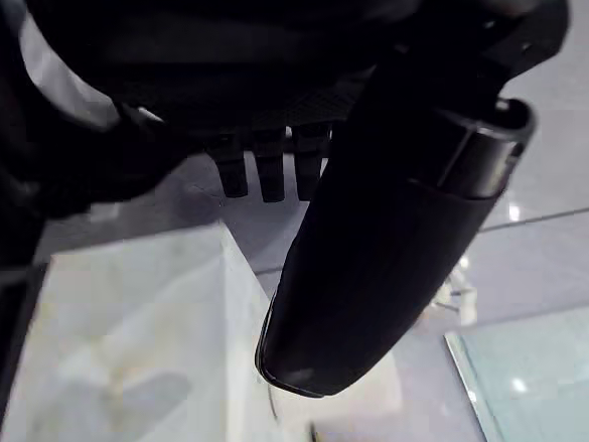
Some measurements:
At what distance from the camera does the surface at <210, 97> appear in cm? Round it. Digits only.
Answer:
6
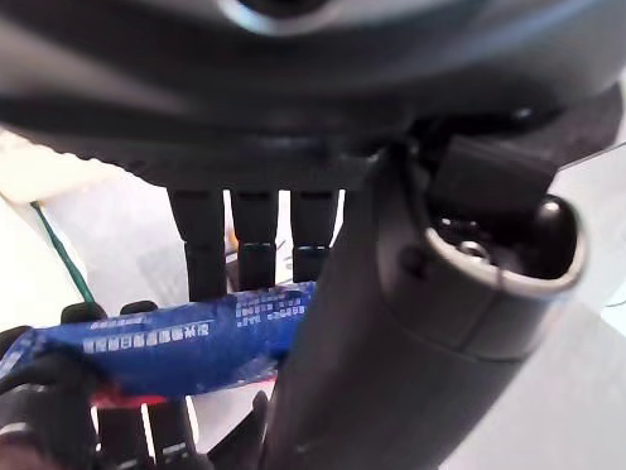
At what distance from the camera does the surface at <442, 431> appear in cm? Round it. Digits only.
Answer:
6
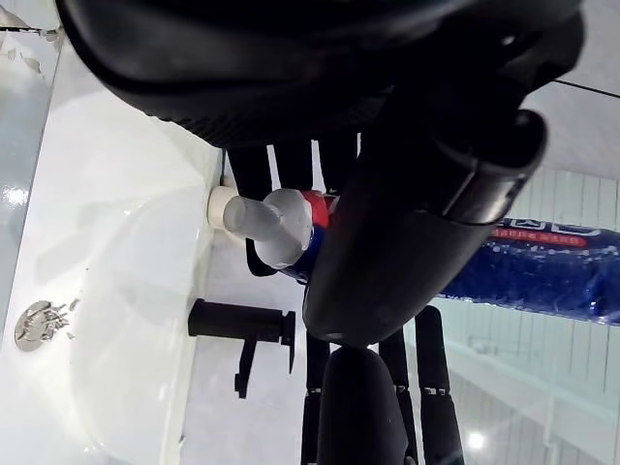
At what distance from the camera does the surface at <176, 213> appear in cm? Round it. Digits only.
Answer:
46
